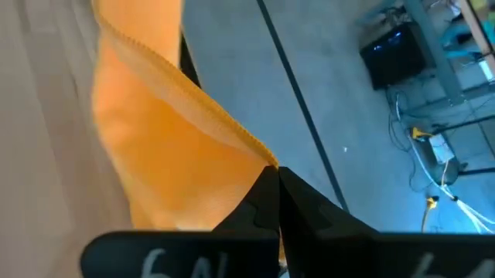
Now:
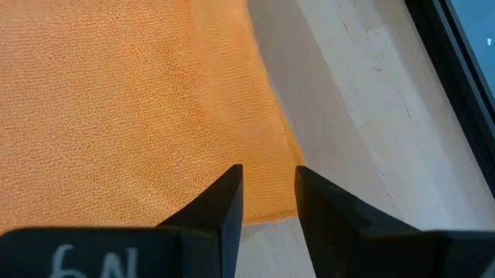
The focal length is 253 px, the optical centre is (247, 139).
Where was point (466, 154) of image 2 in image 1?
hidden
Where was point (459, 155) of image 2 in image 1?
hidden
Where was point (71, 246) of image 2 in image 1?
on the gripper
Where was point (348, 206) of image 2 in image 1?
on the gripper
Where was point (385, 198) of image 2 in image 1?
hidden
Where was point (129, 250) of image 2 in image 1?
on the gripper
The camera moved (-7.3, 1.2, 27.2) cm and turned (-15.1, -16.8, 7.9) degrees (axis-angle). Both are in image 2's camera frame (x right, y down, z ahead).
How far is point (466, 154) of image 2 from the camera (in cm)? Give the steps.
Same point in image 1: hidden, so can't triangulate
Depth by eye ≈ 21.9 cm
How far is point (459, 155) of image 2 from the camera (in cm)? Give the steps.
Same point in image 1: hidden, so can't triangulate
Depth by eye ≈ 21.7 cm
